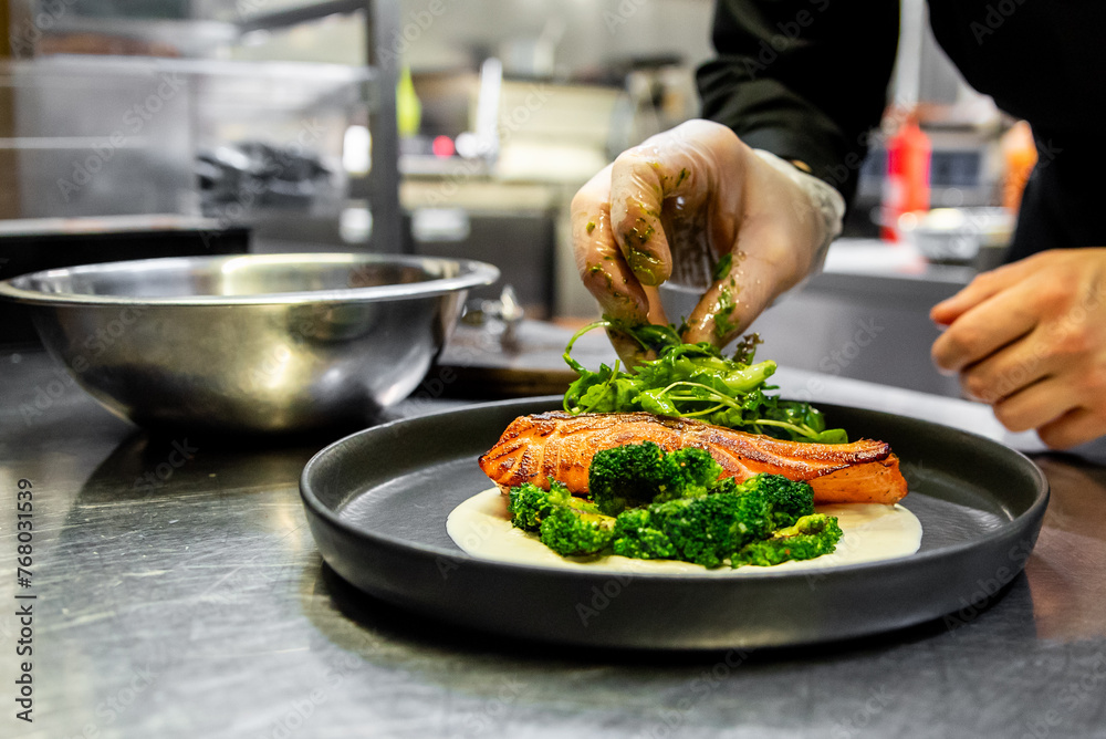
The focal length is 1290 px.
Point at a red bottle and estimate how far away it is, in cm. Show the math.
Pixel: (906, 176)
Edge pixels: (894, 240), (915, 117)
Size in the image = sqrt((915 - 894)^2 + (240 - 117)^2) = 125 px
Actual size ≈ 19.5 cm
Distance = focal length * actual size / size in the image = 1290 * 19.5 / 125 = 201.2 cm
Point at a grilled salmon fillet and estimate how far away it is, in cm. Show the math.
Pixel: (729, 447)
Edge pixels: (480, 457), (901, 474)
Size in the image = sqrt((901 - 480)^2 + (474 - 457)^2) = 421 px
Actual size ≈ 16.8 cm
Distance = focal length * actual size / size in the image = 1290 * 16.8 / 421 = 51.5 cm
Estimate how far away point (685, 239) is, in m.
0.696
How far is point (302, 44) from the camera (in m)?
2.336
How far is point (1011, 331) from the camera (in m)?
0.618
